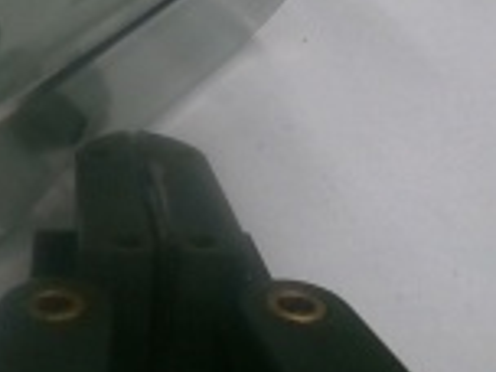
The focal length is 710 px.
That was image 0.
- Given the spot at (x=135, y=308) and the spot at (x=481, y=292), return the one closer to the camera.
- The spot at (x=135, y=308) is nearer.
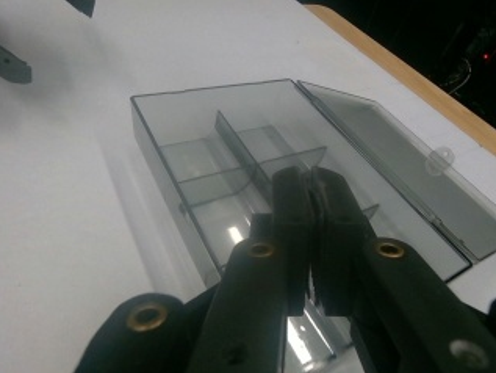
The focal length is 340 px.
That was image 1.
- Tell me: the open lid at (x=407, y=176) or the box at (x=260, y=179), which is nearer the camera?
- The box sits closer.
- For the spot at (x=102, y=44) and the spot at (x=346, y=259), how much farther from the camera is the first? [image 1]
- Roughly 26.4cm farther from the camera.
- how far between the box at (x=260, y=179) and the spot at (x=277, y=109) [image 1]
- Around 8.4cm.
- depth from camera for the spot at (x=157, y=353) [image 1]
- Around 5.3cm.
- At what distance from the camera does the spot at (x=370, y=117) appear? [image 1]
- Roughly 33.2cm.
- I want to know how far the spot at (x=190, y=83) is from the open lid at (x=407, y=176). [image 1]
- My estimate is 21.1cm.
